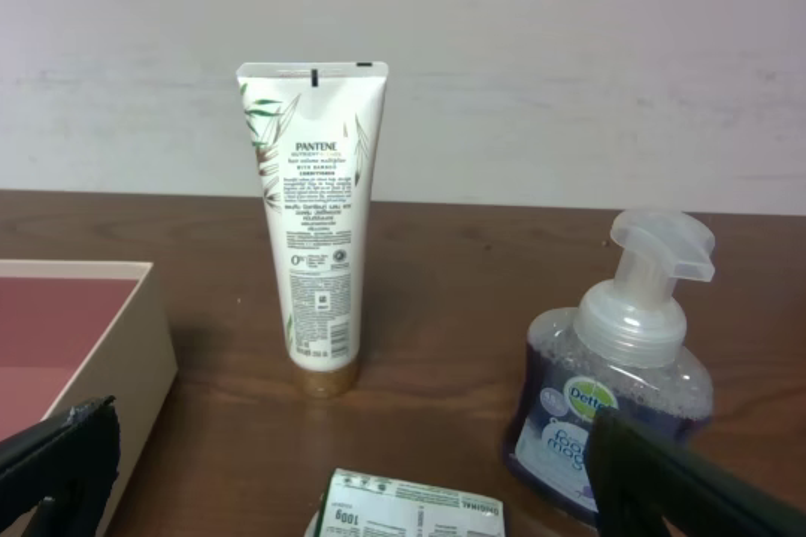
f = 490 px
**Question:** How much does the wrist need to advance for the fingertips to be even with the bottle? Answer in cm. Round it. Write numbers in words.
**Answer:** Ten centimetres.

**Question:** I need the distance between the fingertips and the tube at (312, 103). Answer in cm. Round it. Write numbers in words.
**Answer:** Nineteen centimetres.

**Question:** Am I, at my fingertips, closer than 20 centimetres to the soap box at (14, 337)? Reply YES or NO.
**Answer:** NO.

